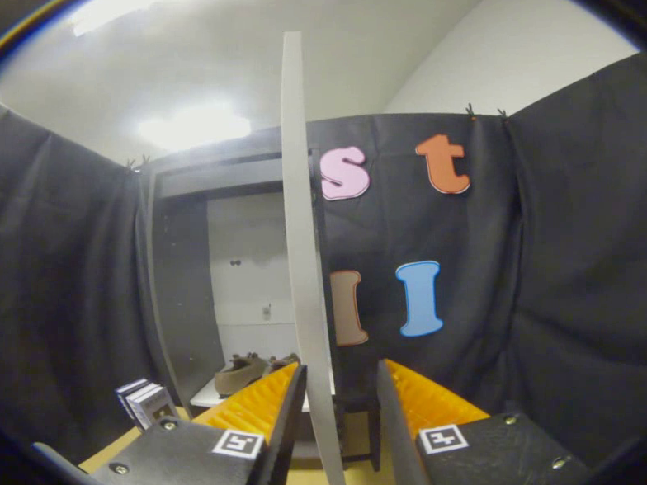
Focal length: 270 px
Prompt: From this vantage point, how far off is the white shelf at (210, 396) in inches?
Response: About 19.1 inches.

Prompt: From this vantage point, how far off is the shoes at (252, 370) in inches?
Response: About 22.3 inches.

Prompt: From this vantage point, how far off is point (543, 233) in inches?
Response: About 24.2 inches.

